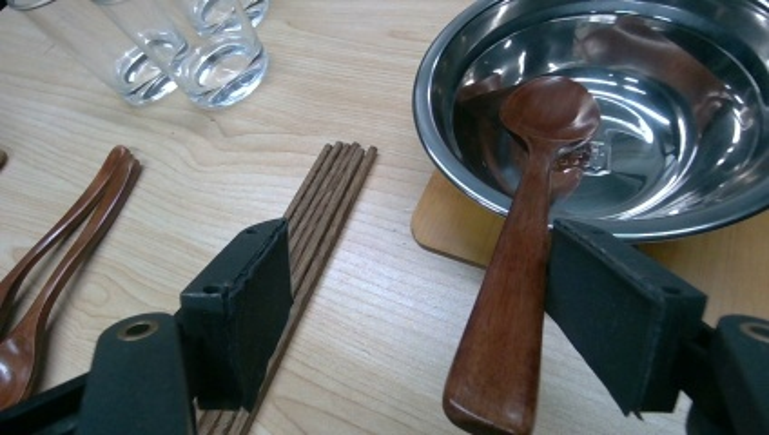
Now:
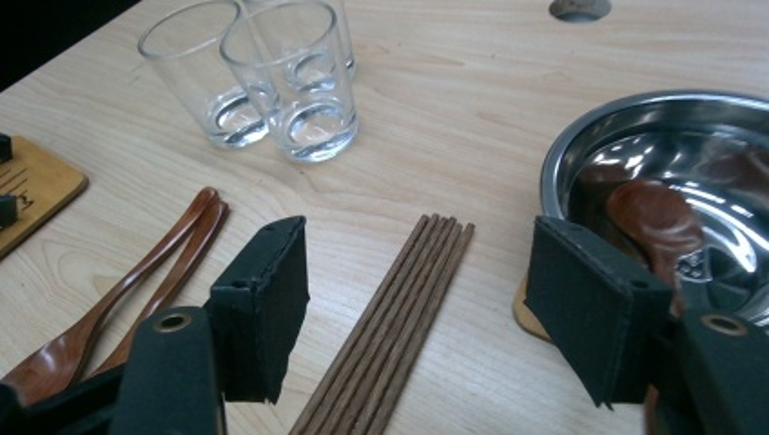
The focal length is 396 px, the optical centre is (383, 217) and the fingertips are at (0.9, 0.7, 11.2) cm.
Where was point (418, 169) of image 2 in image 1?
[326, 99]
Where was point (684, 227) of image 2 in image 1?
[584, 119]
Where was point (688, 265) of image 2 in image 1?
[588, 159]
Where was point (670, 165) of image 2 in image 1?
[548, 59]
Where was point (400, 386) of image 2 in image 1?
[297, 316]
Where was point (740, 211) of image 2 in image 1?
[633, 88]
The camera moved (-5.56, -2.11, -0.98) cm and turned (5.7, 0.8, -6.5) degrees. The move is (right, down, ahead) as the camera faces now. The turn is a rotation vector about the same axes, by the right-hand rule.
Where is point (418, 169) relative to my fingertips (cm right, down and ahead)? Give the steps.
Same point in image 1: (326, 99)
Lens distortion: small
Corrected for the turn = (326, 99) rotated by (-5.7, -0.8, 6.5) degrees = (333, 135)
Disparity in x = 333 − 418 = -85 px
Pixels from centre = 333 − 383 = -50 px
Depth = (focal length × move right − pixels from centre × move ahead) / disparity = (396 × (-5.56) − (-50) × (-0.98)) / (-85) = (-2201.76 − 49) / (-85) = -2250.76 / (-85) = 26.5 cm
Right of the camera = (x − centre x) × depth / focal length = (418 − 383) × 26.5 / 396 = 2.3 cm
Down from the camera = (y − centre y) × depth / focal length = (169 − 217) × 26.5 / 396 = -3.2 cm
Offset = (right, down, depth) − fingertips = (2.3, -3.2, 26.5) − (0.9, 0.7, 11.2) = (1.4, -3.9, 15.3) cm
Would closing now pinch that exact spot? no
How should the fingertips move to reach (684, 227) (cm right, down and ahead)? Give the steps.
Same point in image 1: (584, 119)
Lens distortion: small
Corrected for the turn = (584, 119) rotated by (-5.7, -0.8, 6.5) degrees = (581, 183)
Disparity in x = 581 − 684 = -103 px
Pixels from centre = 581 − 383 = 198 px
Depth = (focal length × move right − pixels from centre × move ahead) / disparity = (396 × (-5.56) − 198 × (-0.98)) / (-103) = (-2201.76 − (-194.04)) / (-103) = -2007.72 / (-103) = 19.5 cm
Right of the camera ≈ 15.1 cm
Down from the camera ≈ 0.5 cm
Offset = (right, down, depth) − fingertips = (15.1, 0.5, 19.5) − (0.9, 0.7, 11.2) = (14.2, -0.2, 8.3) cm
Would closing now pinch that exact spot? no
